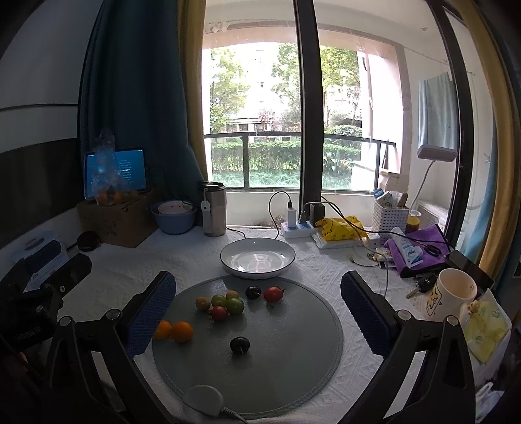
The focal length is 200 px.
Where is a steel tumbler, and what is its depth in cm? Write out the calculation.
Location: (213, 208)
Edge pixels: (201, 209), (226, 209)
Size in the image = 226 - 201 = 25 px
Actual size ~ 7.9 cm
Depth = focal length * actual size / size in the image = 200 * 7.9 / 25 = 63.2 cm
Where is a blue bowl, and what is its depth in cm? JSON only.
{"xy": [174, 217], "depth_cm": 57.8}
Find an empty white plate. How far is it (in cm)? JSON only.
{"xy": [257, 258], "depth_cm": 49.7}
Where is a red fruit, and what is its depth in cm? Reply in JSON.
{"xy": [273, 294], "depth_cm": 34.2}
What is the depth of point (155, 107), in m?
0.581
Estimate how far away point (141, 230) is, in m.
0.560
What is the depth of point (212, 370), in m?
0.211
